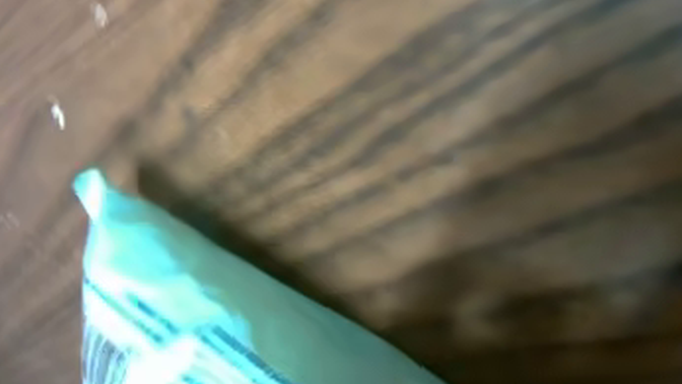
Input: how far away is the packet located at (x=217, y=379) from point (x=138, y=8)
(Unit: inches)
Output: I'd say 2.7 in.
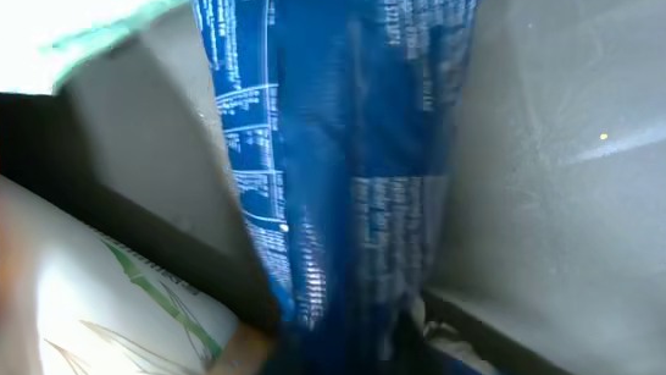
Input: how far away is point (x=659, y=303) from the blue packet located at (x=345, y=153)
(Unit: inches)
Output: I'd say 4.0 in.
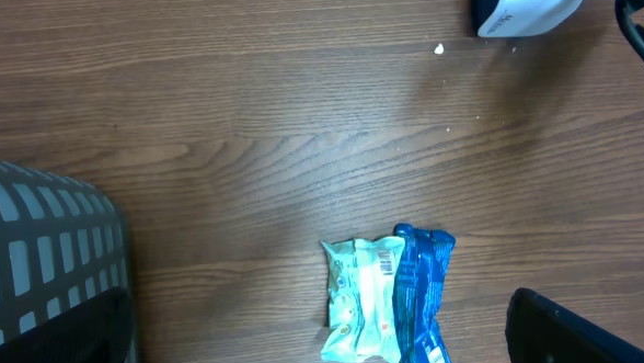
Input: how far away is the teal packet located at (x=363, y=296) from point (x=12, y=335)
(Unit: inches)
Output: I'd say 10.5 in.
